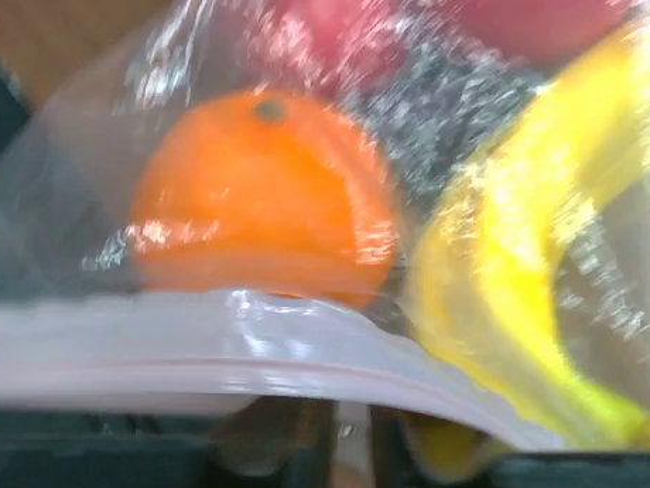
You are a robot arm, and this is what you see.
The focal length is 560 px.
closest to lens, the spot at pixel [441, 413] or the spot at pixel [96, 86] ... the spot at pixel [441, 413]
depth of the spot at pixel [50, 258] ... 223 mm
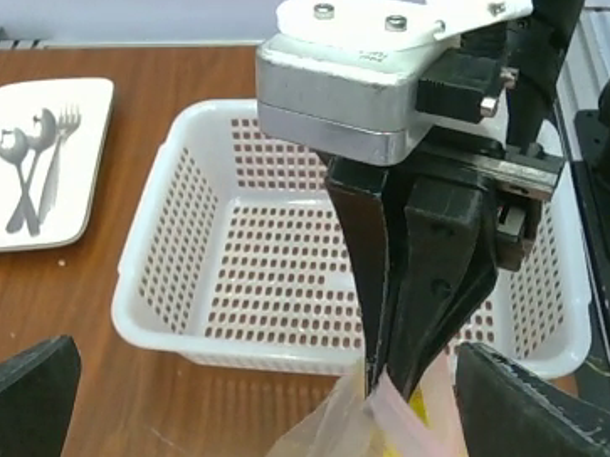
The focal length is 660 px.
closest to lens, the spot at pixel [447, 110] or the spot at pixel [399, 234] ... the spot at pixel [447, 110]
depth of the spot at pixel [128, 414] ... 547 mm
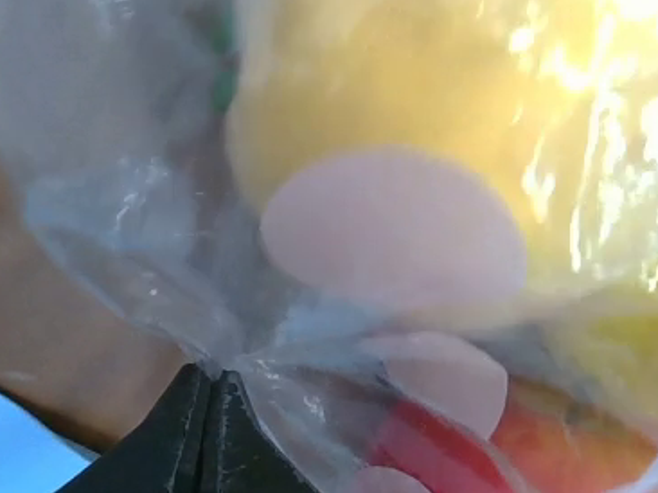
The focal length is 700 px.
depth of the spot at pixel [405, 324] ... 151 mm
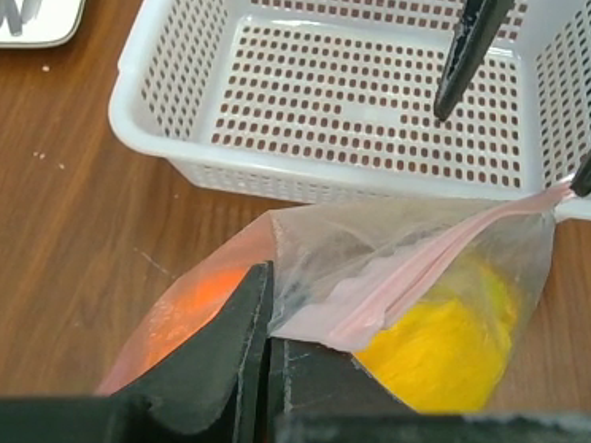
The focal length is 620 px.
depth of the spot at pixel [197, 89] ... 504 mm
